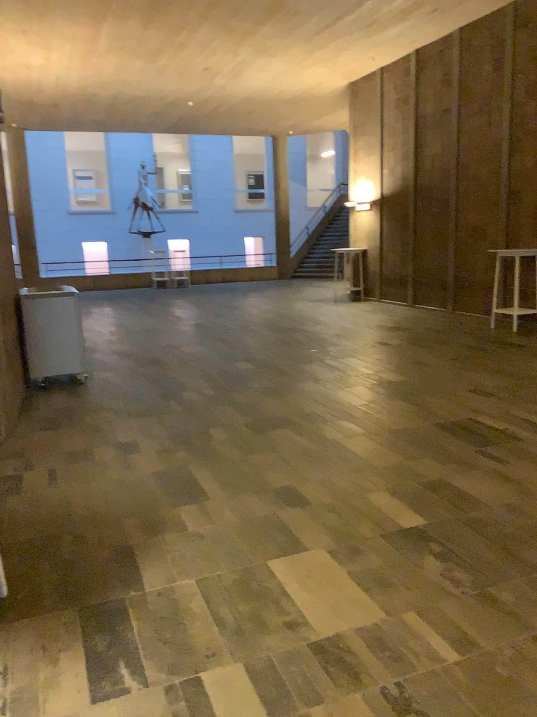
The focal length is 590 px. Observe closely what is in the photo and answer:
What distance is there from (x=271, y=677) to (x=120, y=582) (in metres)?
0.93

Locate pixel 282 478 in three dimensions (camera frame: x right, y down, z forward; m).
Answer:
(0.10, 0.81, 3.77)

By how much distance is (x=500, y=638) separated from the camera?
225cm

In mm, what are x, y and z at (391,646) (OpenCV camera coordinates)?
(463, 1102, 2213)

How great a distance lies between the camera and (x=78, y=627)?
2400 mm

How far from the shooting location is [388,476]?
3770mm

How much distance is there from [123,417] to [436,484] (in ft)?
8.54

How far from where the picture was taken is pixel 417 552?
286 centimetres

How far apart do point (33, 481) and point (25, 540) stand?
80 cm

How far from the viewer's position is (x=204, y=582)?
8.77 feet

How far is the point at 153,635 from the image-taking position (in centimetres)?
232

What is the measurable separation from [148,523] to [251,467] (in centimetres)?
92

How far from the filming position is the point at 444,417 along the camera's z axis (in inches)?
193

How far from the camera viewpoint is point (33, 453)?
4297mm

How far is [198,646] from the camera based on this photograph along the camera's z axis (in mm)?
2250

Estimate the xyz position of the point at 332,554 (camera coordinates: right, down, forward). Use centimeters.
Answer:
(32, 98, 286)
